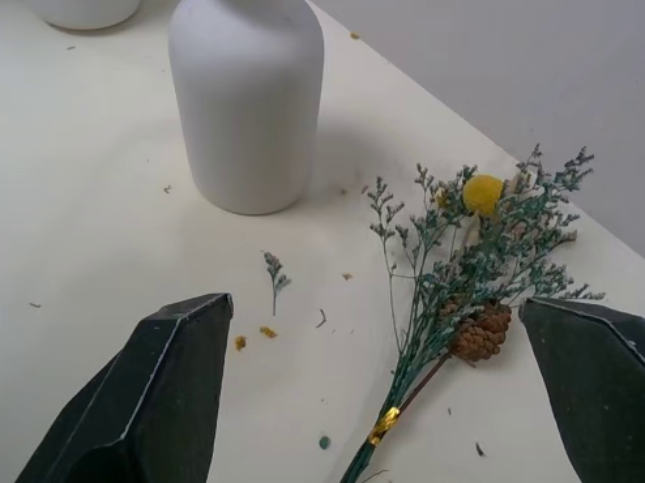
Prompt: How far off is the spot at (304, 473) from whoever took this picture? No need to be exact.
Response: 24 cm.

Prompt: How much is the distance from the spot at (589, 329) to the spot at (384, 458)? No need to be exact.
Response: 19 cm.

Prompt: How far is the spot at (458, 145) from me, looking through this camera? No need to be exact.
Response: 38 cm.

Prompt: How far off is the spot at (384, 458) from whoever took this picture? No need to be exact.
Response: 25 cm.

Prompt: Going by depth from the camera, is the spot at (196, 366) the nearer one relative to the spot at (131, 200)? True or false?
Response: True.

